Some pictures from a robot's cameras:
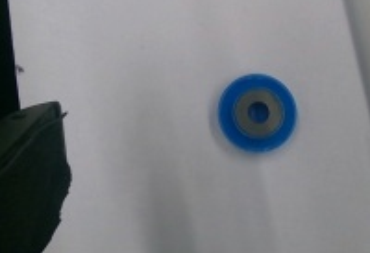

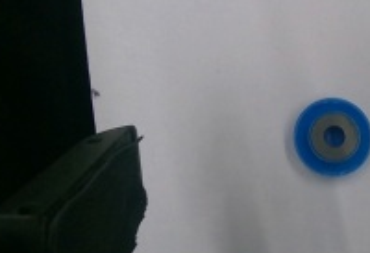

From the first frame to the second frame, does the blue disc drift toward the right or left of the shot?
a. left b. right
b.
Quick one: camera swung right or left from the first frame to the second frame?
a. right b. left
b.
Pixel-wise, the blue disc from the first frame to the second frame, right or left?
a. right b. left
a.
